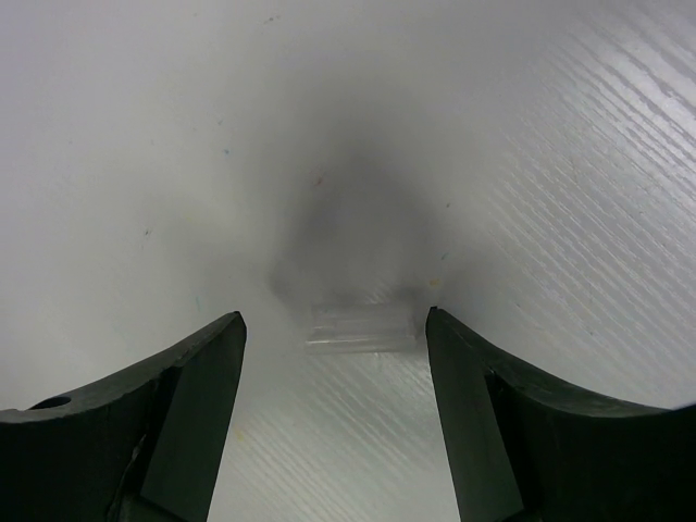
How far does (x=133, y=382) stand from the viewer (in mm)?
85

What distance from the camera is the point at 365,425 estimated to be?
17.1 centimetres

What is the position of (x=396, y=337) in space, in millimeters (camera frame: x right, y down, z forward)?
(17, 27, 157)

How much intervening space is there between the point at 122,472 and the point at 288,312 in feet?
0.333

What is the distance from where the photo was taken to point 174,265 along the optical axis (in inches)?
7.14

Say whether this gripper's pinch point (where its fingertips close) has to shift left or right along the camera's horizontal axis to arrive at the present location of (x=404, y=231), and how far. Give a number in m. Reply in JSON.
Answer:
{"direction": "right", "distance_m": 0.023}

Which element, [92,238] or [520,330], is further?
[92,238]

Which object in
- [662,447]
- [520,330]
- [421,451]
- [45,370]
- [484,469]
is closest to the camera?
[662,447]

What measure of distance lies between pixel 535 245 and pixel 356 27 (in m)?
0.088

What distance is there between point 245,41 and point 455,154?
82 mm

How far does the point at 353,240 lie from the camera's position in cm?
15.3

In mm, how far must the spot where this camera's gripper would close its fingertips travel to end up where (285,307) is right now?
28

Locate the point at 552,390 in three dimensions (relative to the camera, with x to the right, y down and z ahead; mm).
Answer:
(37, 23, 78)

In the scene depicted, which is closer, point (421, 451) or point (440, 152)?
point (440, 152)

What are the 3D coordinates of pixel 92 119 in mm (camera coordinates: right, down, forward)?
(-106, -60, 175)

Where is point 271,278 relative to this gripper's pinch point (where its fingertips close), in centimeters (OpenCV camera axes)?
(-2.5, -1.3, 1.9)

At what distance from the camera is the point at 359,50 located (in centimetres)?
13.6

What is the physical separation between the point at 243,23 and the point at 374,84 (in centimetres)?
5.1

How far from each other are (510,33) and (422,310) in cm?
9.0

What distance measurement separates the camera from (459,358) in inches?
4.19

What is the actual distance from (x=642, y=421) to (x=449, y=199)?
0.340 ft

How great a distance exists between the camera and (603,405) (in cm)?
6.7

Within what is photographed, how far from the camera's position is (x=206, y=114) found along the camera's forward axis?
0.158 metres

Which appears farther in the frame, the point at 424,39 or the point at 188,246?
the point at 188,246

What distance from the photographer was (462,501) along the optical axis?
0.106 meters

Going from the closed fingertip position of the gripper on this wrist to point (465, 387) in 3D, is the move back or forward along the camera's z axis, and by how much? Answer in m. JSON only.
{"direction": "back", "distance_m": 0.049}

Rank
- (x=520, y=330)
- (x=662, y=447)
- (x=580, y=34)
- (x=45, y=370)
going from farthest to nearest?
(x=45, y=370), (x=520, y=330), (x=580, y=34), (x=662, y=447)
